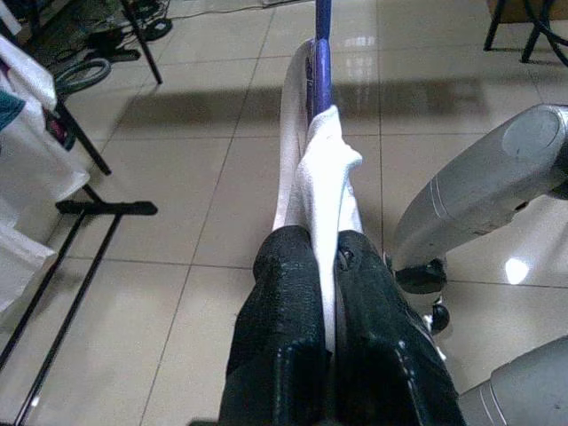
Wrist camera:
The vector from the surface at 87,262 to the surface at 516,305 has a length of 1215 mm.
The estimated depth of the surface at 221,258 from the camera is 1072 mm.
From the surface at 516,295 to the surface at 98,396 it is 1065 mm.
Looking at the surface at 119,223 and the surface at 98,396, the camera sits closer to the surface at 98,396.
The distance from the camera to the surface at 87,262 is 1119 mm.
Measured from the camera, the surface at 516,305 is 876 mm away.
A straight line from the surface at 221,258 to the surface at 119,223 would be 399 mm long.
